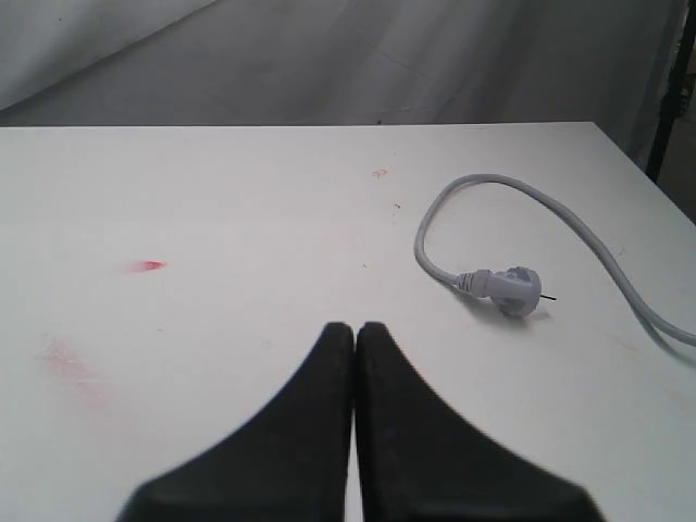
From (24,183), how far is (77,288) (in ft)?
0.678

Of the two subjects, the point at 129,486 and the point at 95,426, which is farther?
the point at 95,426

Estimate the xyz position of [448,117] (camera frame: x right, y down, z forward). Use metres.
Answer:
(0.184, -0.220, 0.976)

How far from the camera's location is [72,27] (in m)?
0.858

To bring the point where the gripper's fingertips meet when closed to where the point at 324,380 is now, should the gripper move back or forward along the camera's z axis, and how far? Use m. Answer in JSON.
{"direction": "back", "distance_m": 0.031}

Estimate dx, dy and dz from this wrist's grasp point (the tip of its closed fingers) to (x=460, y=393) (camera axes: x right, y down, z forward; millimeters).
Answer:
(69, 62, 213)

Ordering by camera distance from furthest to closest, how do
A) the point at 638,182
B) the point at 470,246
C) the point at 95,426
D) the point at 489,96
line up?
the point at 489,96, the point at 638,182, the point at 470,246, the point at 95,426

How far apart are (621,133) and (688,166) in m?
0.127

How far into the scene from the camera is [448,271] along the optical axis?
43.2 centimetres

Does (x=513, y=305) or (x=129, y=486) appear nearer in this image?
(x=129, y=486)

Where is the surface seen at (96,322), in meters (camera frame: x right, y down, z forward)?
(-0.180, 0.060, 0.387)

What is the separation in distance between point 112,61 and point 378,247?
674mm

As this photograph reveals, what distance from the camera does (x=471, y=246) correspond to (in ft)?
1.512

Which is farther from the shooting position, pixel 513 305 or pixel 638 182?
pixel 638 182

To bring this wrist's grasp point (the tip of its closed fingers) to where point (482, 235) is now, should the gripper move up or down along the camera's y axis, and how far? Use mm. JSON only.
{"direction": "up", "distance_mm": 37}

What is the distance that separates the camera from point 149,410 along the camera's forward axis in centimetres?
32.4

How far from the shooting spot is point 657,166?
1.005 m

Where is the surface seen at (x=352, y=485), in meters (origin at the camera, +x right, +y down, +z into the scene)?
(0.003, 0.131, 0.287)

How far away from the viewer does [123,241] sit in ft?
1.534

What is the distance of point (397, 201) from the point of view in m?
0.522

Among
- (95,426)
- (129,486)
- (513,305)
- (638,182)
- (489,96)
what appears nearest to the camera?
(129,486)

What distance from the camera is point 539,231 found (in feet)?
1.571

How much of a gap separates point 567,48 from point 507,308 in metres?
0.710

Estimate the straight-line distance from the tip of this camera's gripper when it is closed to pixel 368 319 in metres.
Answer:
0.269

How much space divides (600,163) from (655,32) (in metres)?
0.479

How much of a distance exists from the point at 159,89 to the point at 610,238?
761 millimetres

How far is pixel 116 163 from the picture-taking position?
58.9 cm
